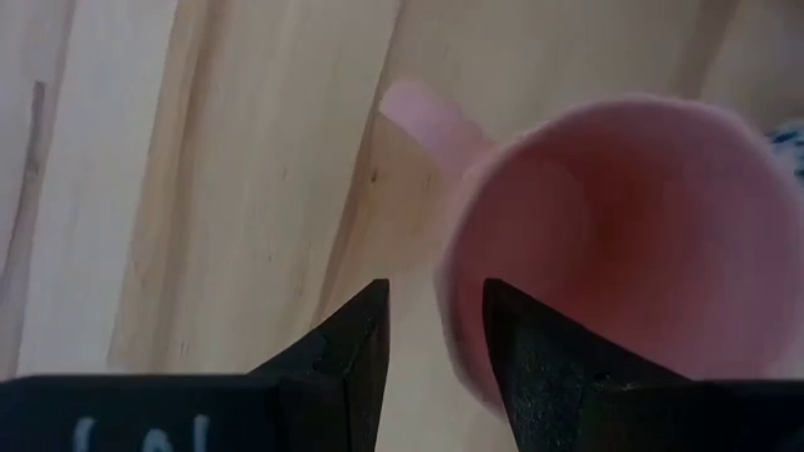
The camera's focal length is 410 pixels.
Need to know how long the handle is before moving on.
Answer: 50 mm
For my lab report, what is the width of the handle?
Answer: 23 mm
